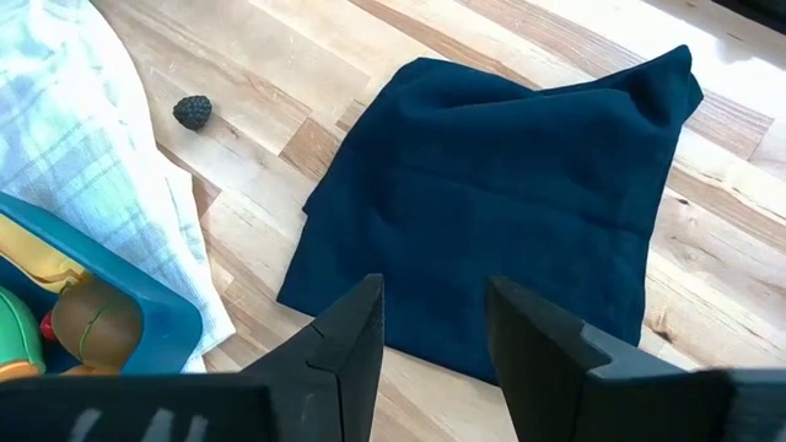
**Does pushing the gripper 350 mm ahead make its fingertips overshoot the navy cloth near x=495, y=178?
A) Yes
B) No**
A

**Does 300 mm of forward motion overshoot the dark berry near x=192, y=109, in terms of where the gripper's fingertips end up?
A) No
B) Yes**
B

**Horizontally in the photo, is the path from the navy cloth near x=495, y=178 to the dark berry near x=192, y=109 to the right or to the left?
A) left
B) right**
A

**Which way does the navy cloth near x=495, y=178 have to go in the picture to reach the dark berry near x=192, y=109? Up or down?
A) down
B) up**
B

